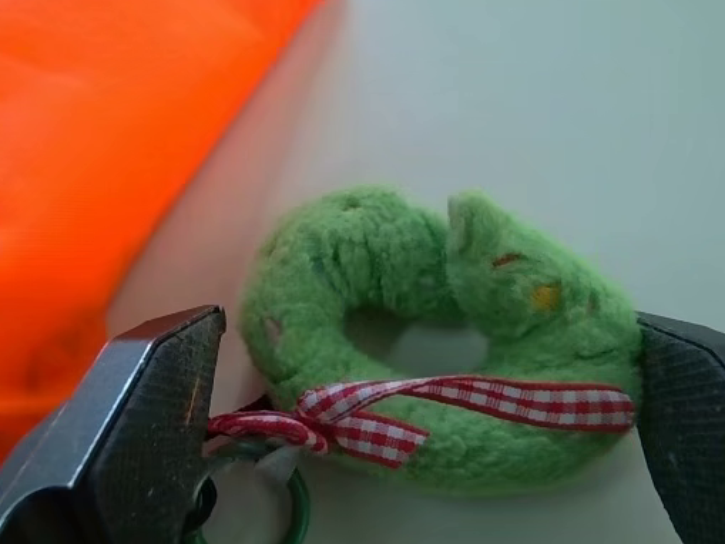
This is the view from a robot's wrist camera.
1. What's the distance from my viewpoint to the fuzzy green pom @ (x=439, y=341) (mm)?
111 mm.
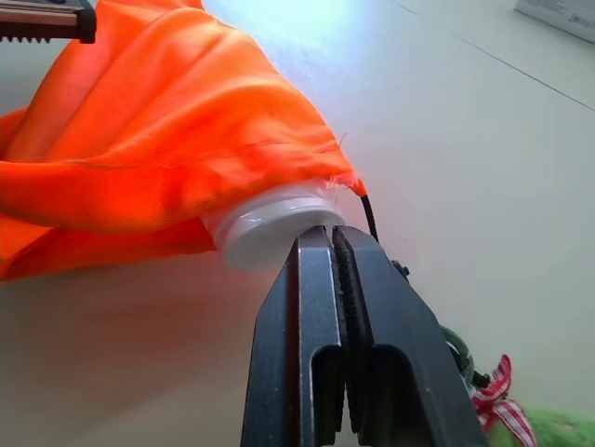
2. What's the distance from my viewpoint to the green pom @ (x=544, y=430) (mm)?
102 mm.
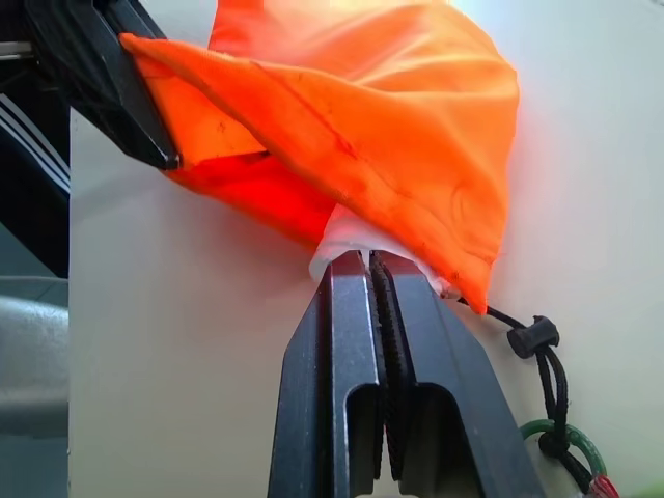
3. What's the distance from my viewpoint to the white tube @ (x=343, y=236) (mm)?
103 mm.
